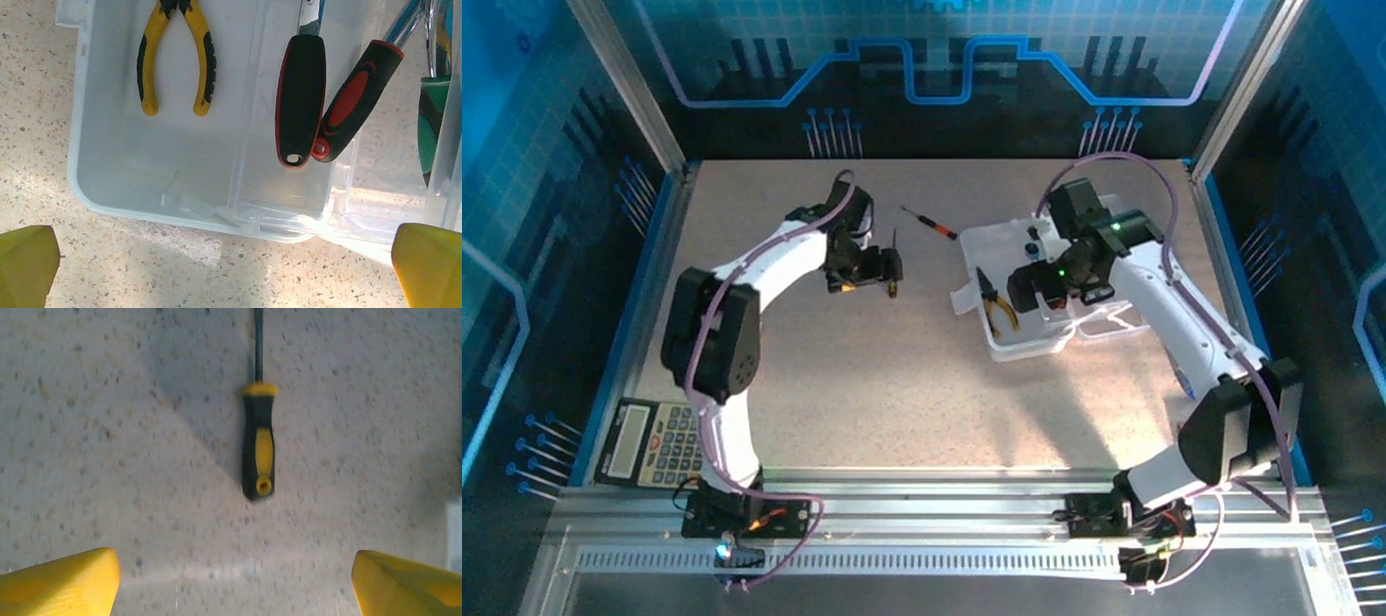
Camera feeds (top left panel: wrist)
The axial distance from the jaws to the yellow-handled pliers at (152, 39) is 176 millimetres.
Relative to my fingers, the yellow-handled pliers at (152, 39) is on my left.
